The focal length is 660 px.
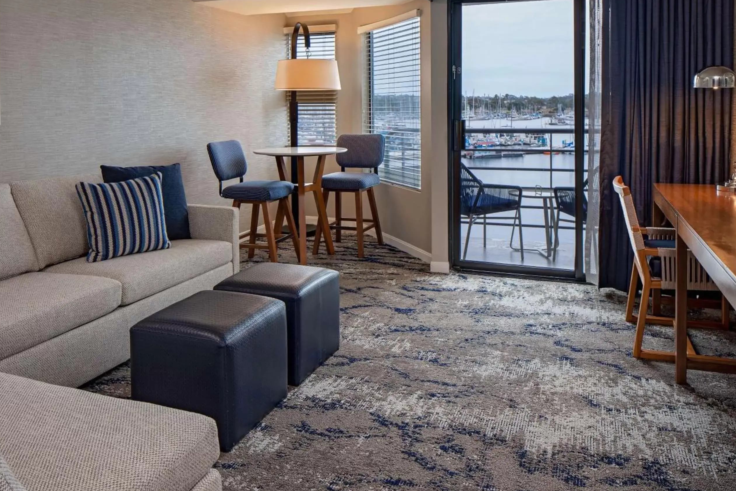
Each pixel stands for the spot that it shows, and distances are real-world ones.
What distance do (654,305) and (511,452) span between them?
1886mm

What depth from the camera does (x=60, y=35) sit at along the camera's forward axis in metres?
4.08

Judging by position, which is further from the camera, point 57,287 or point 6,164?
point 6,164

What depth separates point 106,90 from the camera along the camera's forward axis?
4.48m

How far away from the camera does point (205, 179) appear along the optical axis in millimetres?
5598

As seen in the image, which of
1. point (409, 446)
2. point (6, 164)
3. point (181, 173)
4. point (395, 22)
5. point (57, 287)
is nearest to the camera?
point (409, 446)

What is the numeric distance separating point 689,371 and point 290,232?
333 cm

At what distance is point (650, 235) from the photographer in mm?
3719

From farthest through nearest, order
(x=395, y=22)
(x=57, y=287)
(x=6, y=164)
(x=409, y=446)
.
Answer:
(x=395, y=22), (x=6, y=164), (x=57, y=287), (x=409, y=446)

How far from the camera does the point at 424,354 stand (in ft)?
10.9

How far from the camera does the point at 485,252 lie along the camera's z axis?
16.7 feet

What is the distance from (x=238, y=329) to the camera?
2494 mm

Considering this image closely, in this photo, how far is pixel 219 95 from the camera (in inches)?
223

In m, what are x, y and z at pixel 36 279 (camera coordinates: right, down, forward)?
(-1.57, 0.16, 3.18)

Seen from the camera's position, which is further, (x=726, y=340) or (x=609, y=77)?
(x=609, y=77)

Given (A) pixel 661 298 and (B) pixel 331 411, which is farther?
(A) pixel 661 298

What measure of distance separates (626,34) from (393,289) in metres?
2.26

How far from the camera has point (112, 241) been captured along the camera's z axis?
3582 mm

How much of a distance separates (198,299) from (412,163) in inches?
129

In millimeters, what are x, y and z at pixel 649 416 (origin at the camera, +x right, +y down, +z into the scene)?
(1120, 682, 2597)

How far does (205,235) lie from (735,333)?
3.16m

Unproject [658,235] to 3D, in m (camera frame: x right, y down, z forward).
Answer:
(1.66, -0.06, 3.70)

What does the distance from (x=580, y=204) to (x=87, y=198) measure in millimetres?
3188
